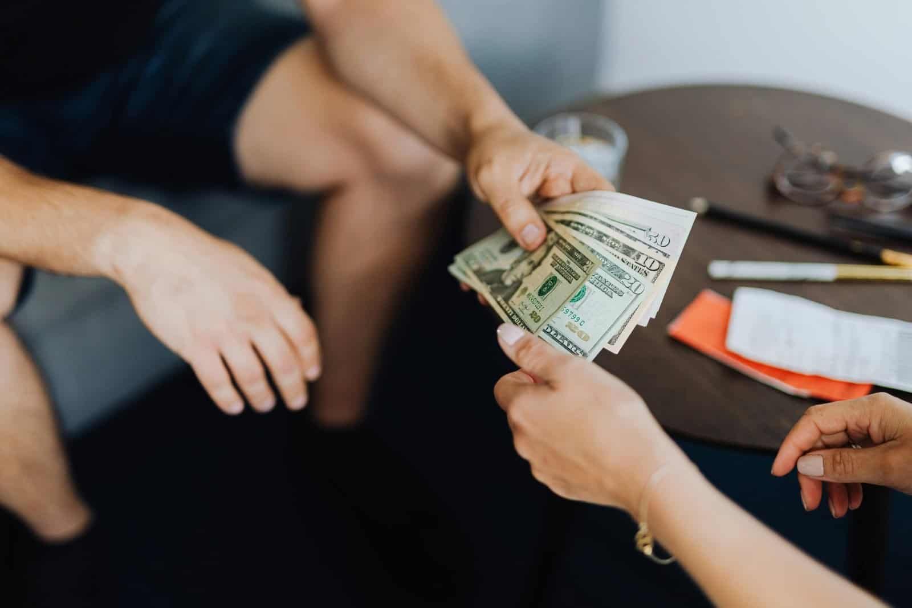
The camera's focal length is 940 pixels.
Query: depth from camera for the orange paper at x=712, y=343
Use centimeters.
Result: I'd say 73.1 centimeters.
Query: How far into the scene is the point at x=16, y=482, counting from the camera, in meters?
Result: 0.913 meters.
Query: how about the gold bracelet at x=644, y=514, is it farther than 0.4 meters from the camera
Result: yes
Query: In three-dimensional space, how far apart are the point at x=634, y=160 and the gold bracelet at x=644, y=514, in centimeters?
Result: My estimate is 42.9 centimeters.
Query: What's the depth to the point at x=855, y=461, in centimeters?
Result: I'd estimate 63.2 centimeters.
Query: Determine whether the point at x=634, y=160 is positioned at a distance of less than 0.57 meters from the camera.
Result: no
